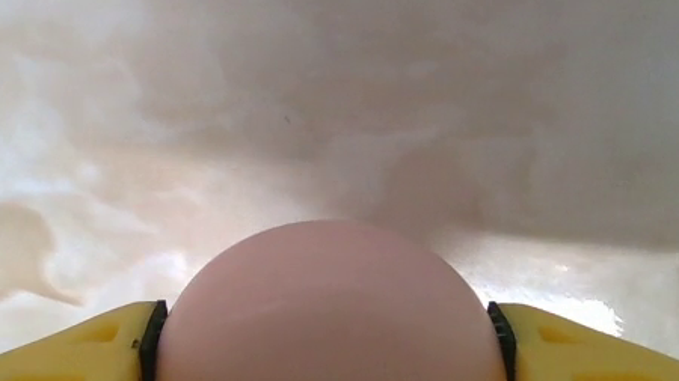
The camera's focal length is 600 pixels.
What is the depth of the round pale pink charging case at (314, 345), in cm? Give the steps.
True size ≈ 4.4 cm
Edge pixels: (160, 345), (498, 345)
Size in the image = 498 - 160 = 338 px
Depth = focal length × true size / size in the image = 600 × 4.4 / 338 = 7.8 cm
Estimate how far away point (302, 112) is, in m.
0.114
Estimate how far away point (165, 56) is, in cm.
11.8
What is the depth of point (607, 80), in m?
0.100
